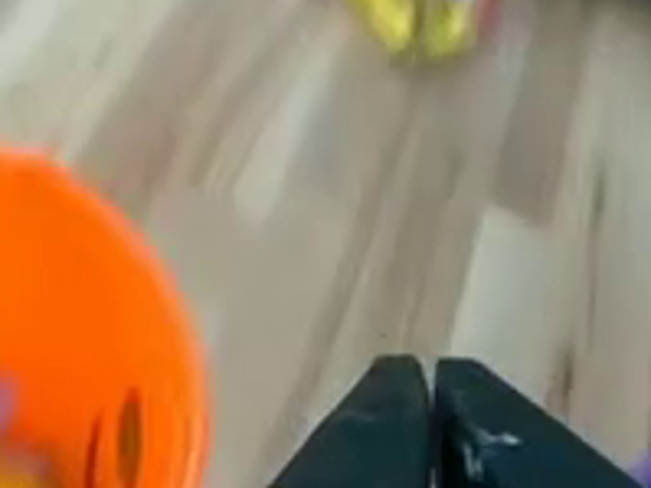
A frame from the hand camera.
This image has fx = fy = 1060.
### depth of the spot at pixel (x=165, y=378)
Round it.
0.28 m

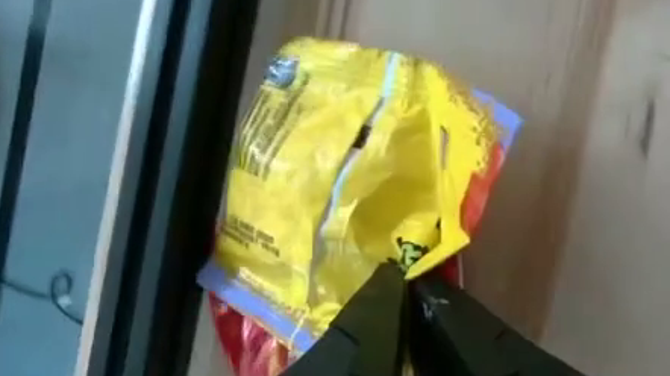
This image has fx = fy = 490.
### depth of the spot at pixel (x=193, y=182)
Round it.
0.14 m

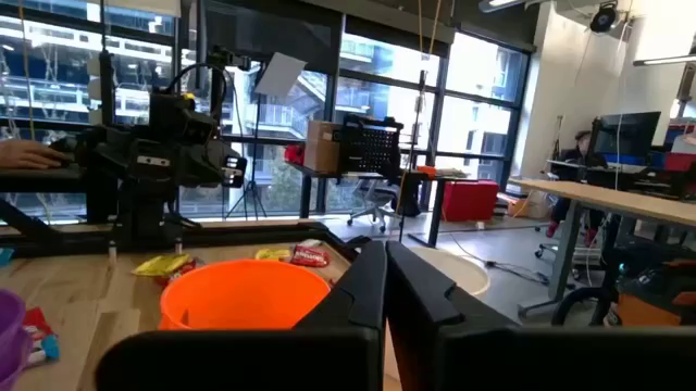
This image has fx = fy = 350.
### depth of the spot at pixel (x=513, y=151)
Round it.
4.77 m

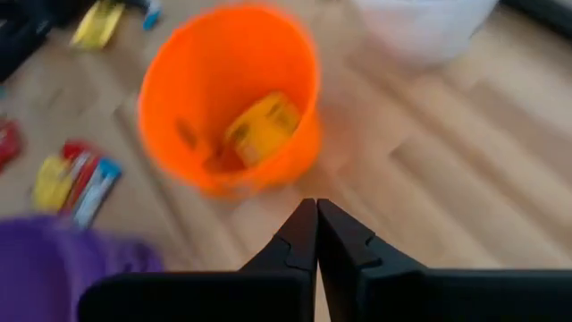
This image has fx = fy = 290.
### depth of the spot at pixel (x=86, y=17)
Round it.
0.45 m

